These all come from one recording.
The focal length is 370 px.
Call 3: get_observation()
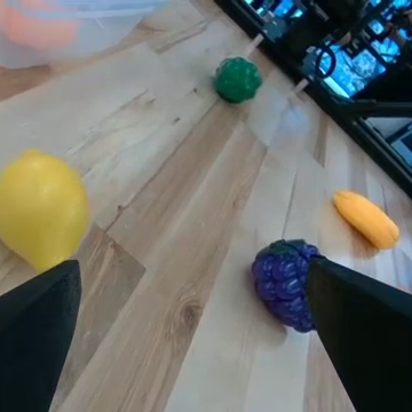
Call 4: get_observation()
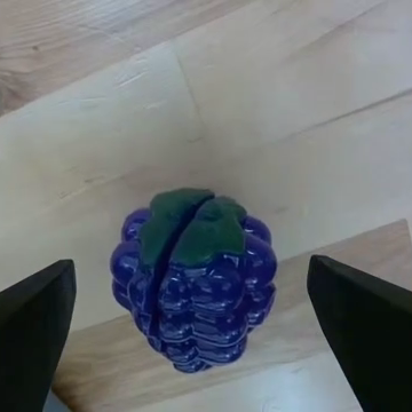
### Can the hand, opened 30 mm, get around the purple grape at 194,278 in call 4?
No

